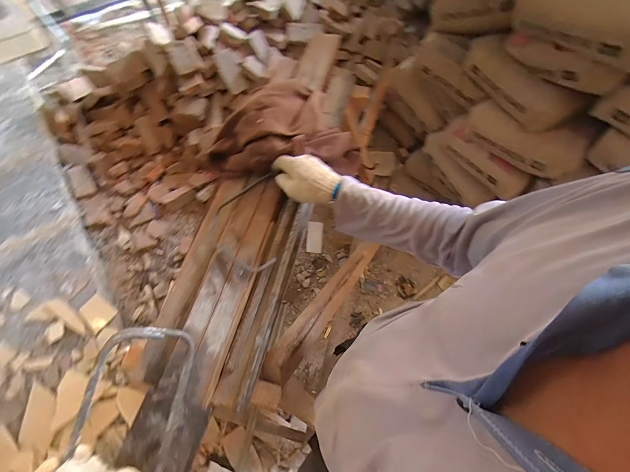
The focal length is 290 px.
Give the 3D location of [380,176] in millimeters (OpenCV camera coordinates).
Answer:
(358, -323, 1596)

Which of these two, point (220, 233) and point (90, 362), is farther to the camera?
point (90, 362)

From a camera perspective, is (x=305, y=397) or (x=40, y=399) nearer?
(x=305, y=397)

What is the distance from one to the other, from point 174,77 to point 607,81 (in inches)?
58.62

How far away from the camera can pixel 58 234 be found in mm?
1367

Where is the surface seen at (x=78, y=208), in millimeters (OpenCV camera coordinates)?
(-1152, -132, 1428)

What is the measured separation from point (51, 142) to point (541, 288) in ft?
6.91

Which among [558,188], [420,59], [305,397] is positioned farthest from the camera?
[420,59]

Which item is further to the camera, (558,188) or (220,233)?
(220,233)

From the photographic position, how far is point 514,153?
95.8cm

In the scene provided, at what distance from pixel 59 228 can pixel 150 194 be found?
0.43 m

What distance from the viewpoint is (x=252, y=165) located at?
0.58m

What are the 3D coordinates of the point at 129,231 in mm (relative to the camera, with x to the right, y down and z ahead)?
(-899, -21, 1419)

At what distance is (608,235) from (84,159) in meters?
1.95

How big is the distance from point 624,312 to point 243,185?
563 millimetres

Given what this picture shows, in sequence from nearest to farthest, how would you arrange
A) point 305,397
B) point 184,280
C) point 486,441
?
point 486,441 → point 184,280 → point 305,397

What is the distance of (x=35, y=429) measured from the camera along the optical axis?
41.01 inches

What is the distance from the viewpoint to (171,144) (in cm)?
156.8

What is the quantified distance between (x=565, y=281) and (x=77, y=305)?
1.55 m

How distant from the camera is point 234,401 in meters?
0.47

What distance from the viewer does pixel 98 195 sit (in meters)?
1.46

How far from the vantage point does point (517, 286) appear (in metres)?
0.21

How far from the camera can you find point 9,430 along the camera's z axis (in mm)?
1055
